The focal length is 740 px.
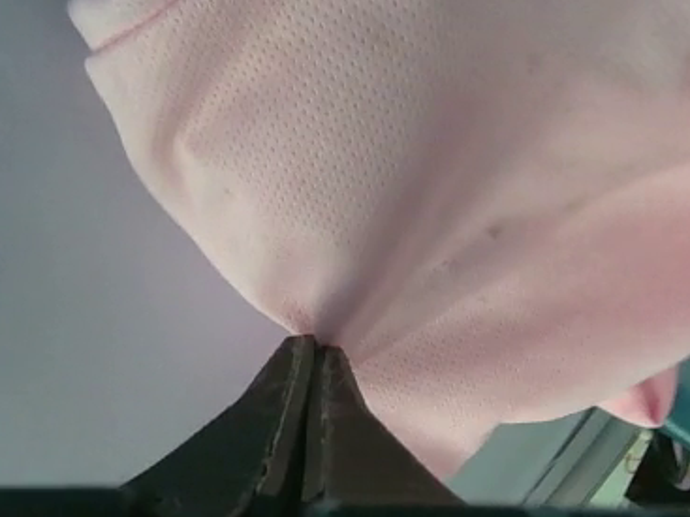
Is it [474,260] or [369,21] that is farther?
[474,260]

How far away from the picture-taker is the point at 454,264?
0.149 m

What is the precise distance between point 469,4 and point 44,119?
9.6 centimetres

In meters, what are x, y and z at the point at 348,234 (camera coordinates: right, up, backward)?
(0.001, 0.004, -0.137)

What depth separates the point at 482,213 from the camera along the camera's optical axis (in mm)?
144

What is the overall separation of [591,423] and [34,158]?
0.438m

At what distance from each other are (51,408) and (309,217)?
113 millimetres

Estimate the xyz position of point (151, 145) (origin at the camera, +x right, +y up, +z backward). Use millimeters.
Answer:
(-33, 19, -127)

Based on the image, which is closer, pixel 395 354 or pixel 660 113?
pixel 660 113

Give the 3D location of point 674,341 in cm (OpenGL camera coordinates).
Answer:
(7.2, -1.8, -16.2)

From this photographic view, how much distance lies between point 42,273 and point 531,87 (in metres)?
0.123

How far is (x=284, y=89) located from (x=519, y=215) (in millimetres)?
55

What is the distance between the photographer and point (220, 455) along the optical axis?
8.6 cm

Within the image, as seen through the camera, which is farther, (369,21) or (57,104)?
(57,104)

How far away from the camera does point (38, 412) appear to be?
202mm

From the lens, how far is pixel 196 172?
0.130 m

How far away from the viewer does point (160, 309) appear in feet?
0.689

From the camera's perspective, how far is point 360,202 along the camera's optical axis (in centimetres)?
13.4

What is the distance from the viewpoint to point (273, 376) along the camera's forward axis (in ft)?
0.392

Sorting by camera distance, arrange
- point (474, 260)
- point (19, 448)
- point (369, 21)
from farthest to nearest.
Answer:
point (19, 448), point (474, 260), point (369, 21)

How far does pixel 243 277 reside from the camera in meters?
0.145

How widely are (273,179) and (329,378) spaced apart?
37 millimetres

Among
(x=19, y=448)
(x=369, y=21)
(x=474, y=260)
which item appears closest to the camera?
(x=369, y=21)
